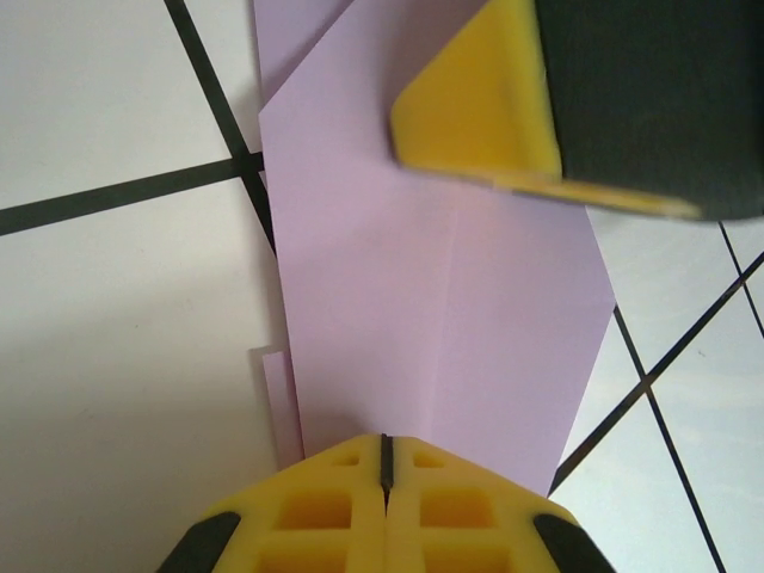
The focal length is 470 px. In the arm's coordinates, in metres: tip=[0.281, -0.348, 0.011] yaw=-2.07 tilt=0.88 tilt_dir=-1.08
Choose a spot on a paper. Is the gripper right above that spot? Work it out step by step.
Paper: pixel (431, 328)
Spot straight below the gripper: (373, 458)
Offset right in the picture ≈ 0.016 m
Offset up in the picture ≈ 0.028 m
Picture right, in the arm's axes = (cos(yaw), sin(yaw)) = (cos(-2.07), sin(-2.07)) = (-0.479, -0.878)
Picture up, in the arm's axes = (-sin(yaw), cos(yaw)) = (0.878, -0.479)
Move = offset right * picture right + offset up * picture up = 0.016 * (-0.479, -0.878) + 0.028 * (0.878, -0.479) = (0.017, -0.027) m
Goal = tip + move = (0.281, -0.348) + (0.017, -0.027) = (0.298, -0.375) m
Length of the move = sqrt(0.017^2 + (-0.027)^2) = 0.032 m
Lined up (within 0.02 m)? 0.032 >= 0.02, so no
